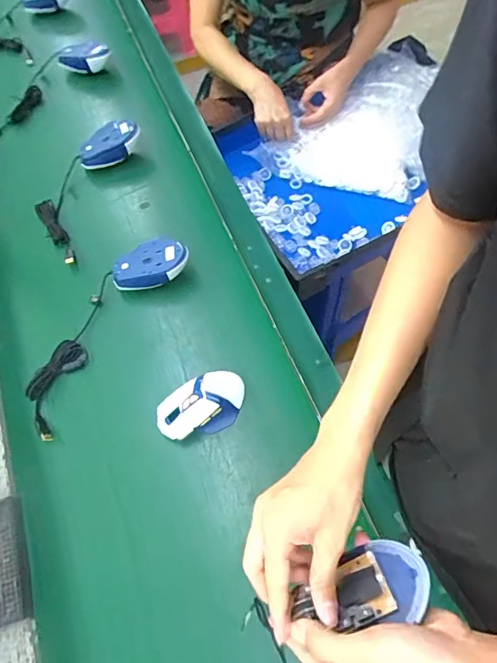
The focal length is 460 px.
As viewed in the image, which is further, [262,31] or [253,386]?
[262,31]

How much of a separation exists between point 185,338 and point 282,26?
2.549 feet

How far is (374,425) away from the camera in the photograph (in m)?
0.37

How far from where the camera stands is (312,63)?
110.6 cm

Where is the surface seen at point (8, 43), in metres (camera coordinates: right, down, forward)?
(-0.509, -0.612, 0.974)

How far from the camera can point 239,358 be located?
2.144ft

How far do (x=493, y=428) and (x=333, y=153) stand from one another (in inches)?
34.31

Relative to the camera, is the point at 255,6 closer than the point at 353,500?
No

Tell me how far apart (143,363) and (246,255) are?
231 millimetres

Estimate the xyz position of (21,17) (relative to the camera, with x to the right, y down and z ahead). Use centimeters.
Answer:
(-50.3, -69.5, 101.5)

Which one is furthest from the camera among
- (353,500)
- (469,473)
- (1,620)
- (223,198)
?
(223,198)

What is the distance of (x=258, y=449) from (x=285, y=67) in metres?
0.93

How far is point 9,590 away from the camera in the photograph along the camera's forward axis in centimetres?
52.1

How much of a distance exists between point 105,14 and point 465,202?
3.551 ft

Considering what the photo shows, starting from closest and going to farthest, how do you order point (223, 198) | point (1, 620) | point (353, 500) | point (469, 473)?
point (469, 473) → point (353, 500) → point (1, 620) → point (223, 198)

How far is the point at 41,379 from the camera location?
633 mm

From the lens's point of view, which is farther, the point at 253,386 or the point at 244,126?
the point at 244,126

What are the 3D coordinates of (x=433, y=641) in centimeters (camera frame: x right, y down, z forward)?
(12.7, 21.2, 31.5)

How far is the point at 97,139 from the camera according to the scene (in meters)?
0.81

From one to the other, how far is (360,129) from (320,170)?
124 millimetres

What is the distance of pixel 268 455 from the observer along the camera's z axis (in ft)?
1.93

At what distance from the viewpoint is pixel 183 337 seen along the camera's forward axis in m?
0.67

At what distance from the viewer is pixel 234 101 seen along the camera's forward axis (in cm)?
112.8
